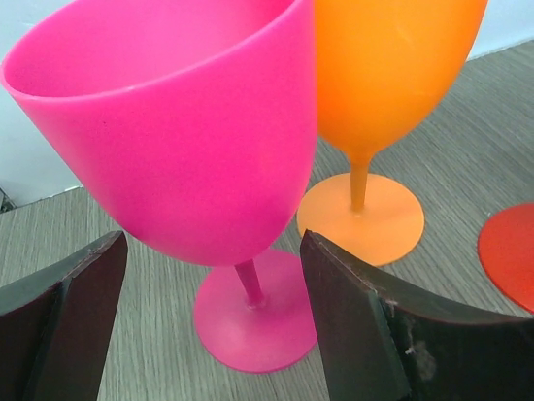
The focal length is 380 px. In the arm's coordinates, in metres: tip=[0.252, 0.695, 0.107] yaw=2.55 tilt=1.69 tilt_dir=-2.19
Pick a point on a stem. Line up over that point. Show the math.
Stem: pixel (256, 294)
Where the gripper would land: (244, 335)
Offset right in the image ≈ 0.010 m
Offset up in the image ≈ 0.014 m
Image right, in the arm's axes = (cos(yaw), sin(yaw)) = (cos(2.55), sin(2.55)) = (-0.830, 0.558)
Image up, in the arm's axes = (-sin(yaw), cos(yaw)) = (-0.558, -0.830)
Move = offset right × image right + offset up × image up = 0.010 × (-0.830, 0.558) + 0.014 × (-0.558, -0.830) = (-0.016, -0.006) m
Goal = tip + move = (0.252, 0.695) + (-0.016, -0.006) = (0.236, 0.689) m
Length of the move = √((-0.016)² + (-0.006)²) = 0.017 m
Lined up to begin with (within 0.02 m)? 0.017 < 0.02, so yes
